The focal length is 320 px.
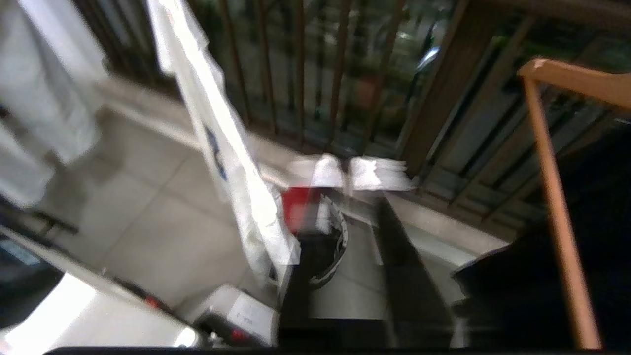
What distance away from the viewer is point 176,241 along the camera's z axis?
1.458 meters

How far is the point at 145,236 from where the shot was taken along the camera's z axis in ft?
4.865

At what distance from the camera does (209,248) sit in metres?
1.435

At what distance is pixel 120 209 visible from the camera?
60.89 inches

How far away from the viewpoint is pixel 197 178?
1.585m

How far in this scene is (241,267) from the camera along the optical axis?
1387 millimetres

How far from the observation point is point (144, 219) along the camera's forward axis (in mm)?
1517

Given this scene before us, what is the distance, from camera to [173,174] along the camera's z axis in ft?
5.256
